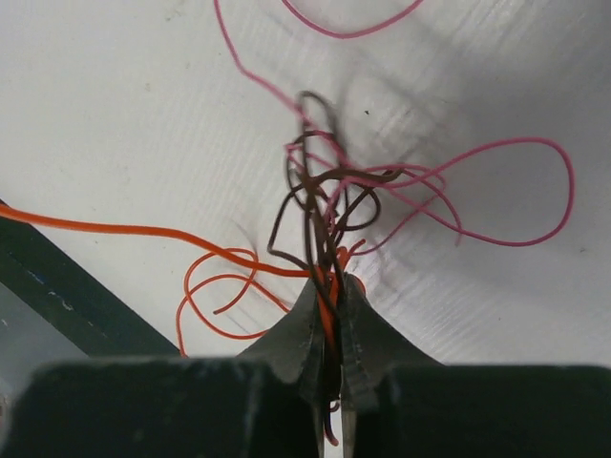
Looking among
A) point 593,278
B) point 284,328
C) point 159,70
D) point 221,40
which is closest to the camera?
point 284,328

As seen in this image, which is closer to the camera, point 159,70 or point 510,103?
point 510,103

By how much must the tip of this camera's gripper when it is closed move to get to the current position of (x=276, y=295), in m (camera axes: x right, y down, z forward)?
(-0.024, 0.015, 0.061)

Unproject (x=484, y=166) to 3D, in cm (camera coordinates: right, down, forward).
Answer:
(5.6, -2.0, 12.5)

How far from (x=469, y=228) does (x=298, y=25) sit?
0.09m

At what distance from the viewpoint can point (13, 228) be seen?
1.074 feet

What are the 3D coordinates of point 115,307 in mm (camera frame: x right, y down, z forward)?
(-139, 58, 312)

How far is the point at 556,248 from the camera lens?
0.13 m

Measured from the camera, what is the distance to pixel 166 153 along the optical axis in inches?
7.71

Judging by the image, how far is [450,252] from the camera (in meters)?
0.15

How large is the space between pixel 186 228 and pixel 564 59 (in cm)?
17.9

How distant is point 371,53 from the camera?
0.13 metres

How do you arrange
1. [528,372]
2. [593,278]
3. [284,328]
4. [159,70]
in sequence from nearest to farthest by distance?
[528,372], [284,328], [593,278], [159,70]

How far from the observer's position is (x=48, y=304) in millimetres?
377

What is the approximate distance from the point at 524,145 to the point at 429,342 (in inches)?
3.75

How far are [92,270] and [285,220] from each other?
186 mm

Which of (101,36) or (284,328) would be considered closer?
(284,328)

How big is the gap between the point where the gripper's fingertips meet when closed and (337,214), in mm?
24

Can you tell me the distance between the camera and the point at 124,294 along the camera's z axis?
29.2 centimetres

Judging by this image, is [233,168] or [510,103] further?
[233,168]

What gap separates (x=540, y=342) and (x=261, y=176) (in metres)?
0.13

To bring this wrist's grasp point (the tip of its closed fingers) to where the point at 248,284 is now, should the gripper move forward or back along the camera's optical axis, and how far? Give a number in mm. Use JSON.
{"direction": "forward", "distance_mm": 68}

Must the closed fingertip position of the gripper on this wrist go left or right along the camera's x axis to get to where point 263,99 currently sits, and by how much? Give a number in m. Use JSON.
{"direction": "left", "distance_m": 0.025}

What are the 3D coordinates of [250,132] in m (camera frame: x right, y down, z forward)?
(-0.021, -0.038, 0.165)

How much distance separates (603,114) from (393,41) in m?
0.06

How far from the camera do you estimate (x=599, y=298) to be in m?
0.13

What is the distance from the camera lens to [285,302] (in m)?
0.21
